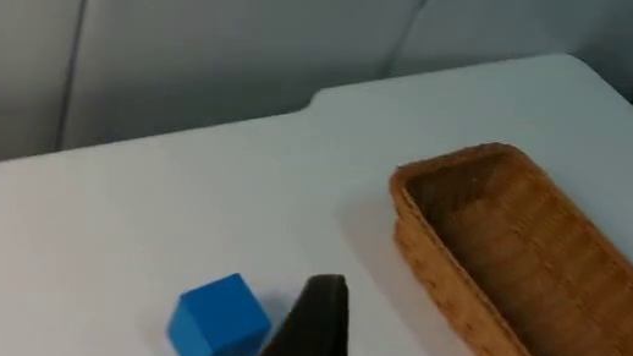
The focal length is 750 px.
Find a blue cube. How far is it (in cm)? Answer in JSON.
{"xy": [218, 328], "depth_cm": 53.5}
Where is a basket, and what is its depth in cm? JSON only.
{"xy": [537, 274], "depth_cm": 75.5}
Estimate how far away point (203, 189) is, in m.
0.700
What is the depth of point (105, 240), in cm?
62.1
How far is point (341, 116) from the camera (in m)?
0.857
